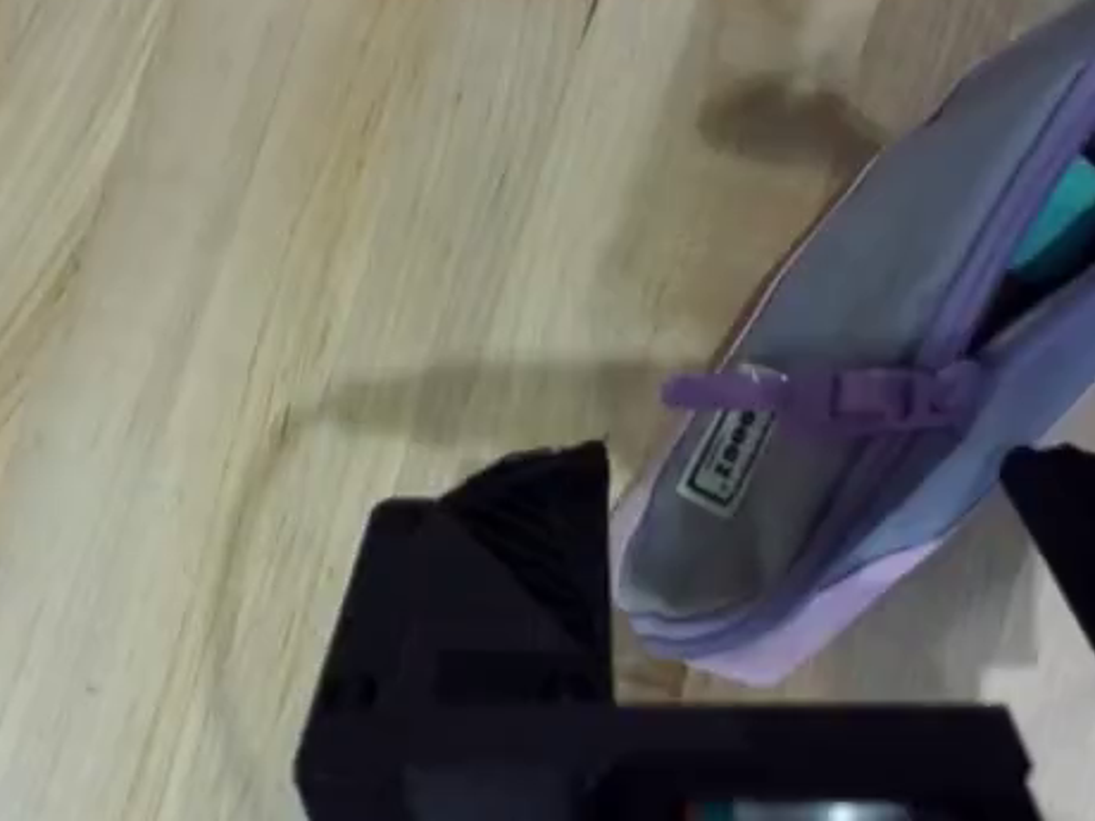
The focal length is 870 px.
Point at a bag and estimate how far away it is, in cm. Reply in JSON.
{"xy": [912, 358], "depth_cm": 18.4}
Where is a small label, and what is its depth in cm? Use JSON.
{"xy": [722, 465], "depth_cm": 22.2}
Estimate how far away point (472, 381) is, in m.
0.280
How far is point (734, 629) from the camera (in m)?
0.200
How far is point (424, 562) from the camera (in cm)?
13.7
